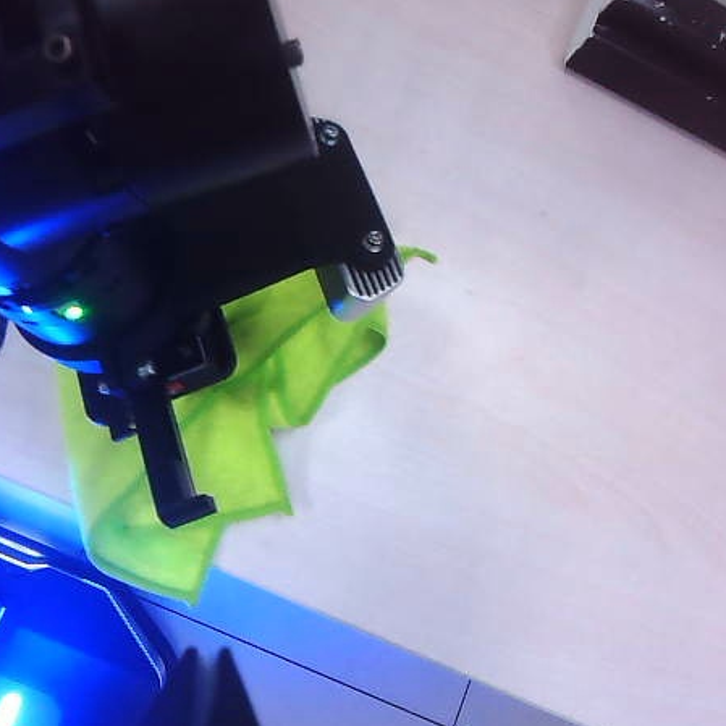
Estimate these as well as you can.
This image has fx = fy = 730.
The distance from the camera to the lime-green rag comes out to 13.7 inches.
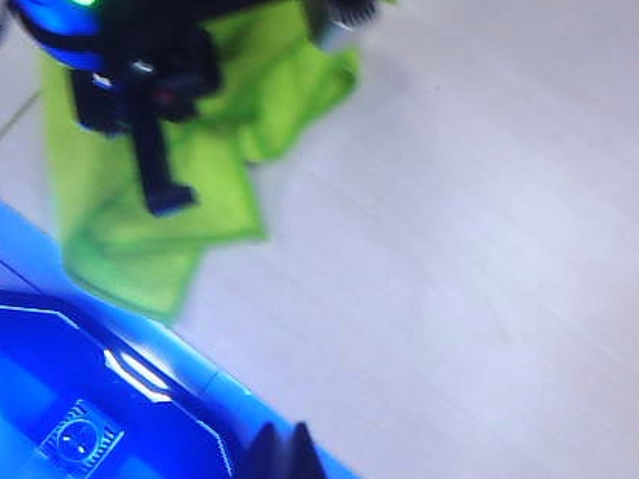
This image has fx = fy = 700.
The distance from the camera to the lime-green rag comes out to 13.7 inches.
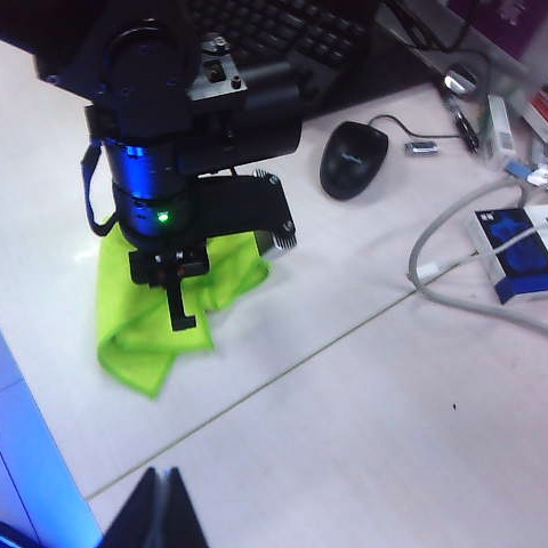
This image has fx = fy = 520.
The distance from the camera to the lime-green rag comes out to 16.9 inches.
